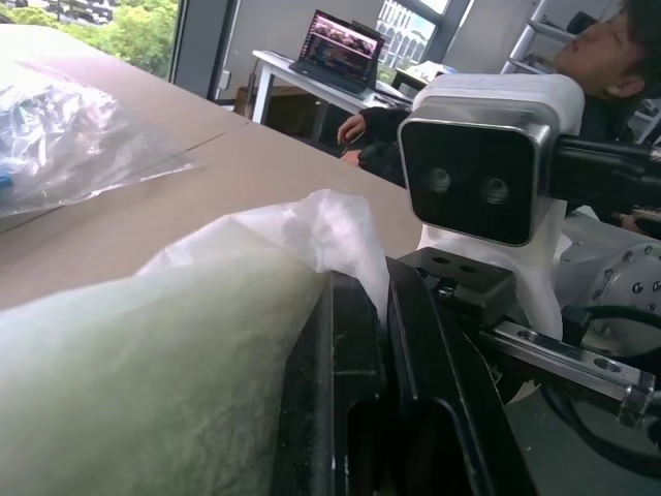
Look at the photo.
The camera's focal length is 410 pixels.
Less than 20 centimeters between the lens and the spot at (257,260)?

Yes

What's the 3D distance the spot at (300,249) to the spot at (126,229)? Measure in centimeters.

Around 27.2 centimeters.

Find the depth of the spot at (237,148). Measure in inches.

Its depth is about 21.1 inches.

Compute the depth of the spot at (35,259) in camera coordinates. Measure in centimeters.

Estimated at 25.9 centimeters.

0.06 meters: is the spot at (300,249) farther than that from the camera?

Yes

